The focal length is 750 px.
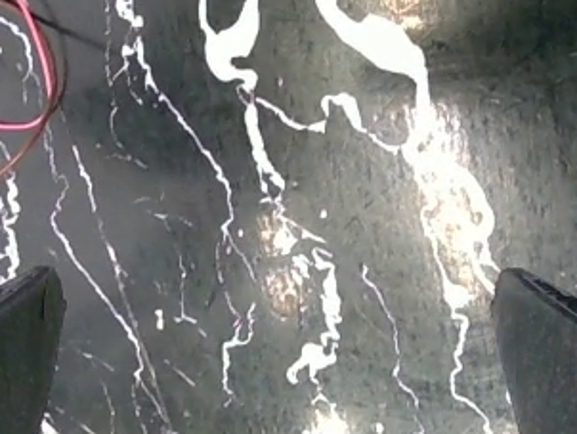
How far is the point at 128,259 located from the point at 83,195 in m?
0.028

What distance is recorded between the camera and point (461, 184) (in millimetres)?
191

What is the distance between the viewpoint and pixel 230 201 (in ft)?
0.761

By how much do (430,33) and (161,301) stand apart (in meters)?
0.140

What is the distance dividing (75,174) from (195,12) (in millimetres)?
84

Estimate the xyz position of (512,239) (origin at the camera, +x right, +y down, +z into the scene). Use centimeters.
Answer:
(5.7, 0.6, 19.0)

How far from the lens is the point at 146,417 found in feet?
0.987

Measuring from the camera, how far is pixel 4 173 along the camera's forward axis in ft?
0.925

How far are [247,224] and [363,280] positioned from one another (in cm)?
4.0

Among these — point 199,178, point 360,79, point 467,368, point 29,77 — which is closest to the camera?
point 360,79

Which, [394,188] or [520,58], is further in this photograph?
[394,188]

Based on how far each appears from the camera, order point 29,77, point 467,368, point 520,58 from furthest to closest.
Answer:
1. point 29,77
2. point 467,368
3. point 520,58

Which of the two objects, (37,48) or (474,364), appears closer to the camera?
(474,364)

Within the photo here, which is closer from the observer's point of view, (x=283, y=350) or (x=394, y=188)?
(x=394, y=188)

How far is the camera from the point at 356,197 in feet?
0.684

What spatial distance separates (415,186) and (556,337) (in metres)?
0.086

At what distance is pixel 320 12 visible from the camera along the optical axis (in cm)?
19.0

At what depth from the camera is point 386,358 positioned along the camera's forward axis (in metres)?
0.227

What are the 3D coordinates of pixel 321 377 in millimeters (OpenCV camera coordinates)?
(11, 51, 243)

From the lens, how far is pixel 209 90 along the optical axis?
21.8 centimetres

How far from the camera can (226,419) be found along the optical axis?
276 mm

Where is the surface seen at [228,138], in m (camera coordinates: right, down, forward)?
(-0.018, -0.023, 0.222)

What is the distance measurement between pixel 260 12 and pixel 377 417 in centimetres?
12.9
